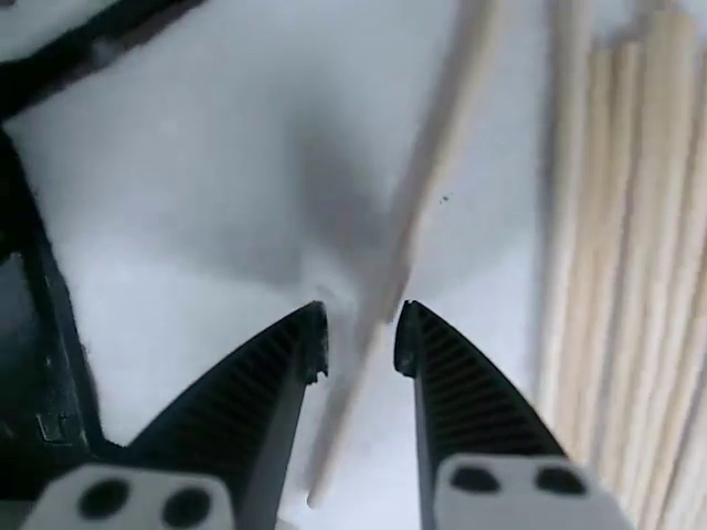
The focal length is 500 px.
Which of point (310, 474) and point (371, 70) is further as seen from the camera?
point (310, 474)

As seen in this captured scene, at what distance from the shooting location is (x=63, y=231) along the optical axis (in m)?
0.14

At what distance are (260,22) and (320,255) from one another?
59mm

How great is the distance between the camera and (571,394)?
0.495ft

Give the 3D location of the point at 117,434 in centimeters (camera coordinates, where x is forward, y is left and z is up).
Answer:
(16.7, 8.2, -5.6)

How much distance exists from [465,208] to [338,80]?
0.04 m

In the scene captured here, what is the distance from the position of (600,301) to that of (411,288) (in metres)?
0.05

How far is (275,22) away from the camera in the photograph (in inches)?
4.41

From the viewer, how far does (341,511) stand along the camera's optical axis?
17.8 centimetres

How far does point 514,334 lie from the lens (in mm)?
145

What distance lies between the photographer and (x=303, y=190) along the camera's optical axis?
0.423 ft

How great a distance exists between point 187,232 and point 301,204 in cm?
3.2

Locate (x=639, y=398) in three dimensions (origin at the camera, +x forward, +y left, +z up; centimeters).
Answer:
(14.8, -8.2, -3.9)

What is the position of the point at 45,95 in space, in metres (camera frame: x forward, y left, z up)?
(0.122, 0.078, 0.042)

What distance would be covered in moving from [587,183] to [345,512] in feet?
0.45

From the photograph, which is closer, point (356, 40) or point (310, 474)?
point (356, 40)

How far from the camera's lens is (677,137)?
118 mm

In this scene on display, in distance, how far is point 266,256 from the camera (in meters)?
0.14

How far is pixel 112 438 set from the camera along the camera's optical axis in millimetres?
168

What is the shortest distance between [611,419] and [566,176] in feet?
0.26
